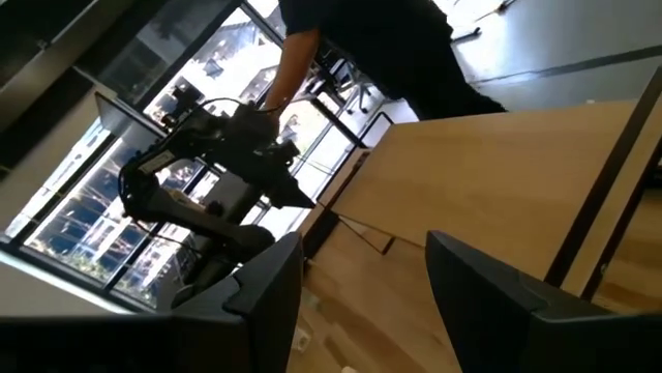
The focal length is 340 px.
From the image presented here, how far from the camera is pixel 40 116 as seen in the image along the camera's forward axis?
108.83 inches

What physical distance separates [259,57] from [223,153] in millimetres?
3165

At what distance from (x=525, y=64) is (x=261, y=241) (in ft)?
7.14

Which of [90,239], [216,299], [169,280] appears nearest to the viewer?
[216,299]

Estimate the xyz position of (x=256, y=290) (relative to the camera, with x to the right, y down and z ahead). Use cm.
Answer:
(-1.6, 2.0, 6.6)

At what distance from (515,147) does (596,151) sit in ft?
0.26

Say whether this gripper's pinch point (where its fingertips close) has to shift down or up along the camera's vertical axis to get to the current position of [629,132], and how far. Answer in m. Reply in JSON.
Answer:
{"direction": "up", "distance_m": 0.059}

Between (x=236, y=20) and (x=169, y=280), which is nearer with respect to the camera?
(x=169, y=280)

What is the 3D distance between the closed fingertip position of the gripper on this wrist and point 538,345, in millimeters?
58

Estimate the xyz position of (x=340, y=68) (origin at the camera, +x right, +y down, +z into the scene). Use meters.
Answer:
(0.013, -0.886, 2.513)

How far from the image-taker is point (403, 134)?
563mm

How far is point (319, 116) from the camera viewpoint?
3.59 metres

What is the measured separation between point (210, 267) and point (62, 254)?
9.205 ft

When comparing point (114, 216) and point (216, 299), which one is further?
point (114, 216)

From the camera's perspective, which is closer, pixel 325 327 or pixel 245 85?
pixel 325 327

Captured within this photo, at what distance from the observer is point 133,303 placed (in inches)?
128.44

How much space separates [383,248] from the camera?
656mm

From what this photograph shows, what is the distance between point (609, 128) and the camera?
11.48 inches

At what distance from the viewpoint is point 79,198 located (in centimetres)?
300.5

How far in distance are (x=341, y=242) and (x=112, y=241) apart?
324.0 centimetres

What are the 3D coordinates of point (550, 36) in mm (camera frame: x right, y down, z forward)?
(1373, -974, 2154)

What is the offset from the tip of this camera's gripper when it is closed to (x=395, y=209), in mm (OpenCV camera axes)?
(65, 12, 338)

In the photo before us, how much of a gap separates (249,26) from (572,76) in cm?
284.5

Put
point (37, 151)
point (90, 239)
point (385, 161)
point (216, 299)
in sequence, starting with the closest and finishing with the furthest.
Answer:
point (216, 299) → point (385, 161) → point (37, 151) → point (90, 239)

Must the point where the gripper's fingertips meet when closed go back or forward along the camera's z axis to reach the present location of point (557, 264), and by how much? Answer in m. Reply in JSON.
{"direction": "forward", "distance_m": 0.111}

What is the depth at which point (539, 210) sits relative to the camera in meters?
0.29

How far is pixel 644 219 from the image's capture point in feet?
1.19
